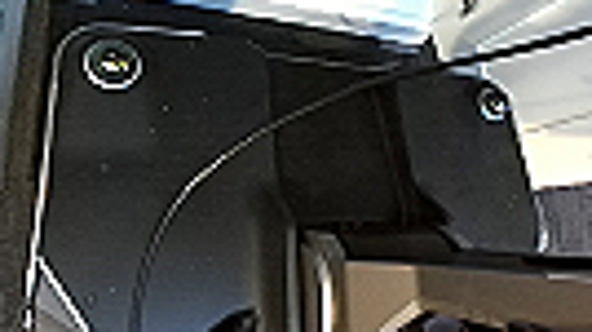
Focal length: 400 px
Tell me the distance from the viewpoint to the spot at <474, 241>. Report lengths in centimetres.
53.3
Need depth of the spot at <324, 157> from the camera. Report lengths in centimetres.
52.1
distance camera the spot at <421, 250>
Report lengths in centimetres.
39.2
